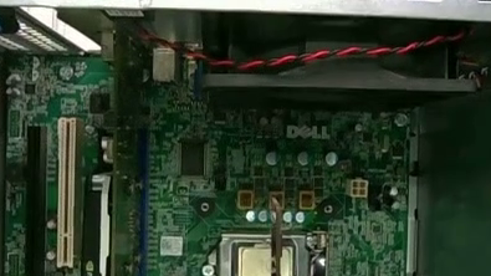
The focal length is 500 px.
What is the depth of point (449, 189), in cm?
26.7
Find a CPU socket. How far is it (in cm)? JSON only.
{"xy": [240, 259], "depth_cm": 29.4}
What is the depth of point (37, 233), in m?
0.29
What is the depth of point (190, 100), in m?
0.30
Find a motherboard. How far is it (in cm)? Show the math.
Pixel: (143, 184)
Opposite edges: (6, 242), (405, 256)
Size in pixels = √((405 - 6)² + (256 - 242)²) = 399 px
True size ≈ 24.2 cm
Depth = focal length × true size / size in pixels = 500 × 24.2 / 399 = 30.3 cm
